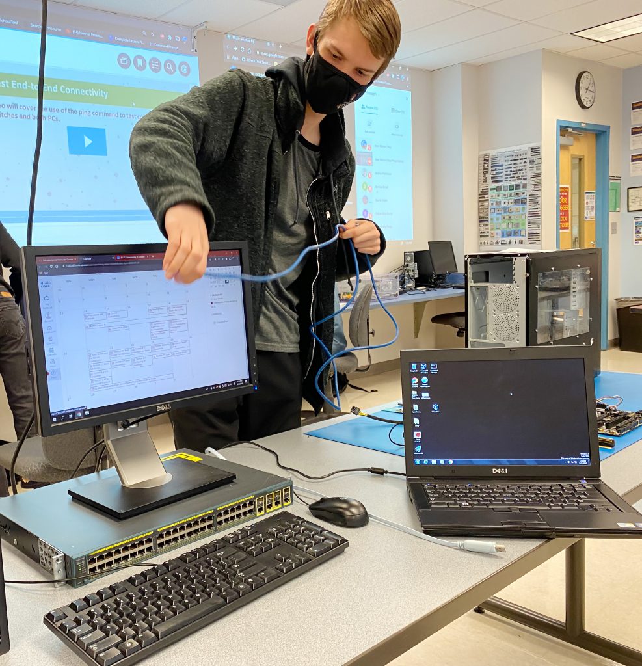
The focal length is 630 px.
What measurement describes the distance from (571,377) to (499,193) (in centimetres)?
480

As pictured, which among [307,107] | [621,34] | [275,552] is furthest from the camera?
[621,34]

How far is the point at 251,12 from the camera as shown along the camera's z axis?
3.96 metres

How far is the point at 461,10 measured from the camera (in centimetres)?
414

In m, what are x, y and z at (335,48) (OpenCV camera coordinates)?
(0.03, -0.59, 1.30)

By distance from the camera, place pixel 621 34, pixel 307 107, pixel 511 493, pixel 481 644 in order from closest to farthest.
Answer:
1. pixel 511 493
2. pixel 307 107
3. pixel 481 644
4. pixel 621 34

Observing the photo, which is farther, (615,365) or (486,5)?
(615,365)

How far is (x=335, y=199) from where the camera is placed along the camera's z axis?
151 cm

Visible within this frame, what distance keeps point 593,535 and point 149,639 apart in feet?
2.03

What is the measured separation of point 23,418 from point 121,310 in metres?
2.19

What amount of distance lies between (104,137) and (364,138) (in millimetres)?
2205

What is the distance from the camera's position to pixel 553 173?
5.39 meters

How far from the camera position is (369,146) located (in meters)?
5.19

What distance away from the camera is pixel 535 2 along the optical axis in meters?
4.07

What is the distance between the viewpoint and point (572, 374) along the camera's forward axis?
1121 mm

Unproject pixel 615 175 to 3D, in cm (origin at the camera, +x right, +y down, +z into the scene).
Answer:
(283, -152, 608)

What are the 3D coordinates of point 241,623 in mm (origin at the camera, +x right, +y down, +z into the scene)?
(-90, 331, 718)

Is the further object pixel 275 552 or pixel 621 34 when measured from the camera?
pixel 621 34

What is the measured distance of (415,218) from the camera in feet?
18.7

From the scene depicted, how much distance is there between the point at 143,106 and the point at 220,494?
3517 mm

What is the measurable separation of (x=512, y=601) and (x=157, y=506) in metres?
1.48

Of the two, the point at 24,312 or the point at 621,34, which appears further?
the point at 621,34

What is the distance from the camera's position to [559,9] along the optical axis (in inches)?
167
